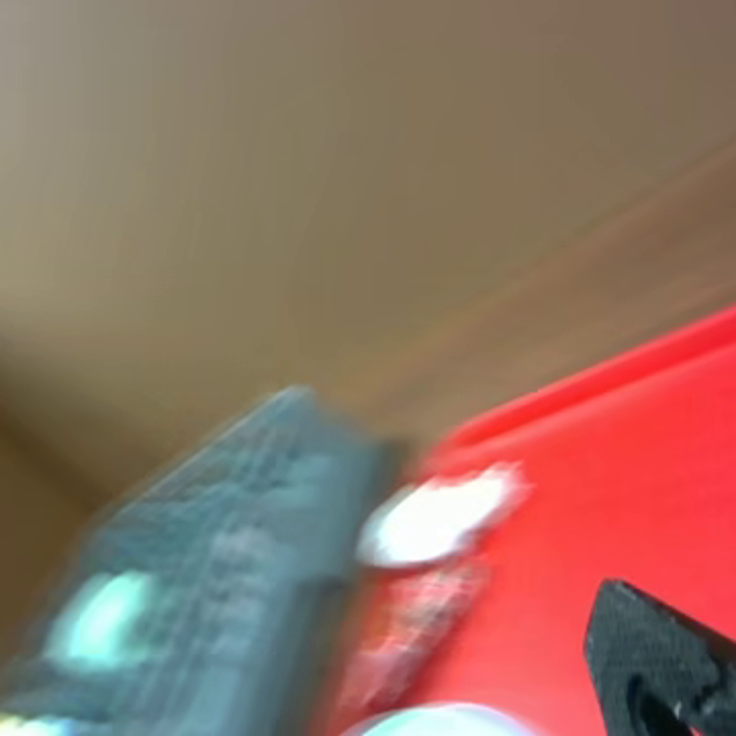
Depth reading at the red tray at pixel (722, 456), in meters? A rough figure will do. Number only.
0.30
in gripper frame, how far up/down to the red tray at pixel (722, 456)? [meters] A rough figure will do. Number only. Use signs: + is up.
-0.09
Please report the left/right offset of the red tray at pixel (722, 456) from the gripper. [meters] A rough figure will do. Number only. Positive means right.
0.21
